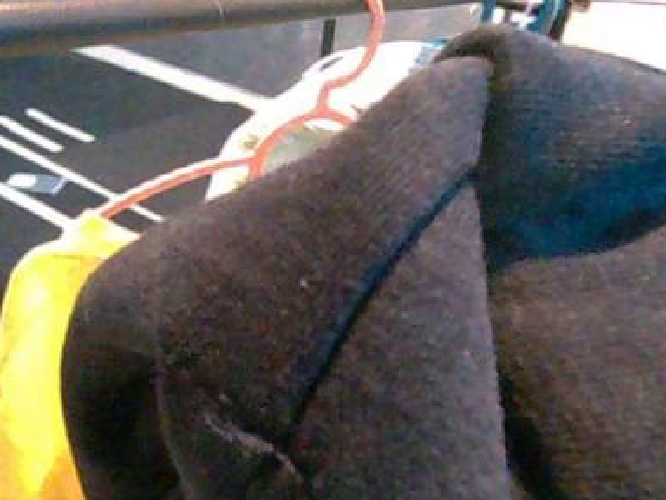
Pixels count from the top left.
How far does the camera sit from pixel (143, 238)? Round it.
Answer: 0.08 metres
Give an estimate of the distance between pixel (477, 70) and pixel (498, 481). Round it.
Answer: 0.04 metres
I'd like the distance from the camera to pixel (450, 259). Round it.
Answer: 0.06 metres
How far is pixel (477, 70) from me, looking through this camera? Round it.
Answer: 0.07 metres
